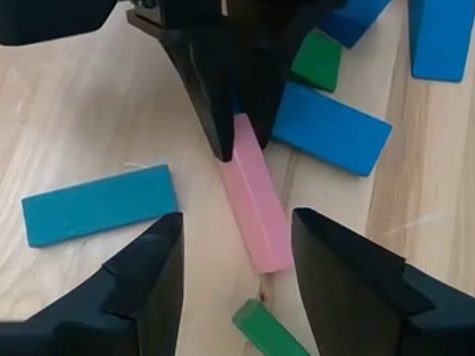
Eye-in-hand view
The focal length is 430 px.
Listing them left to right as the camera sees them, which should I name first, the green block seen at (252, 319) or the blue bar block seen at (126, 199)?
Answer:
the blue bar block
Scanning the photo from left to right, which object comes up first: the blue bar block seen at (126, 199) or the green block seen at (252, 319)?
Answer:
the blue bar block
